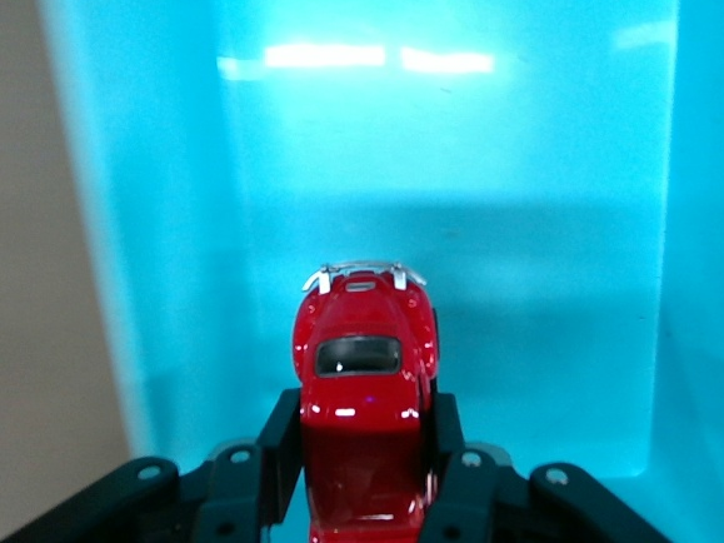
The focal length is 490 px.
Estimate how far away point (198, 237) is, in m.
0.220
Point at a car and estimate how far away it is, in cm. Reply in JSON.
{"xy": [365, 337], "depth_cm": 13.9}
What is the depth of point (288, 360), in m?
0.271
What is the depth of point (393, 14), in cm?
23.2
